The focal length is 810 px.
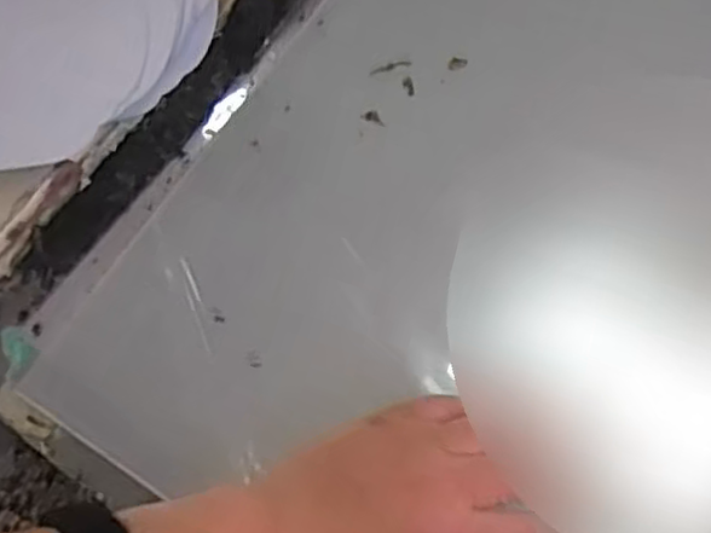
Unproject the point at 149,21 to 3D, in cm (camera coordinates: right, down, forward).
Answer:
(-11.6, -13.9, 45.5)

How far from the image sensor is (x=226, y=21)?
1.585 feet

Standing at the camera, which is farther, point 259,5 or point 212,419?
point 259,5

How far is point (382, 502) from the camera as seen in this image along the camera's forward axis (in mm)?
366

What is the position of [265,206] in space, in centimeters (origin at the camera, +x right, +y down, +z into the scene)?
(-4.9, -3.5, 45.6)

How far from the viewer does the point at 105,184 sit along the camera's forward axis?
47.5 centimetres

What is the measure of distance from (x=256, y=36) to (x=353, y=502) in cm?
26.9

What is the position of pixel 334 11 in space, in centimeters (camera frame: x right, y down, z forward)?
(-1.3, -15.5, 48.1)

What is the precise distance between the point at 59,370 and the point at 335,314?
14.6cm

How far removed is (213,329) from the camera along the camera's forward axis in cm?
44.7

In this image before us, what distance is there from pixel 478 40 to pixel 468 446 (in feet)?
0.76

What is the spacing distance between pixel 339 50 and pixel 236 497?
24.9 cm

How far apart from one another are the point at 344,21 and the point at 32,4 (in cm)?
17.7

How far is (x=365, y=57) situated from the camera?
468mm

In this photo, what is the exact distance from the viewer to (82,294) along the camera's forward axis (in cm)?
46.1

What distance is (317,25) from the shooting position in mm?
478

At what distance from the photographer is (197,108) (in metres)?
0.48

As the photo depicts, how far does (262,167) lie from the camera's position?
18.08 inches

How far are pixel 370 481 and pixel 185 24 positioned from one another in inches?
10.49
